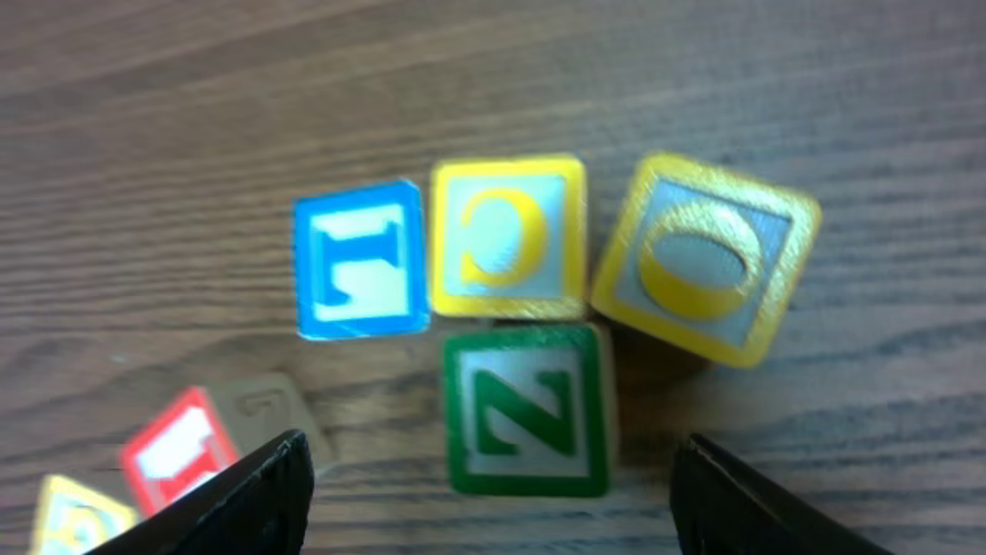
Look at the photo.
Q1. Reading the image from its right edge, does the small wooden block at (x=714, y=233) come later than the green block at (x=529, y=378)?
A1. no

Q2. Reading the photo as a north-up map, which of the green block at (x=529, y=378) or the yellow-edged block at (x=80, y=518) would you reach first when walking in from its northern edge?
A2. the green block

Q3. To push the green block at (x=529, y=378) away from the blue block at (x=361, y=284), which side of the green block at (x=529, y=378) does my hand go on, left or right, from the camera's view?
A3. left

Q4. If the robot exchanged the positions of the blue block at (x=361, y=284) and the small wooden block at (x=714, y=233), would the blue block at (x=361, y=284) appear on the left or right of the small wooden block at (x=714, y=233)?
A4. right

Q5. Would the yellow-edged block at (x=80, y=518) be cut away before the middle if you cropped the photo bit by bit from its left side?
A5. yes

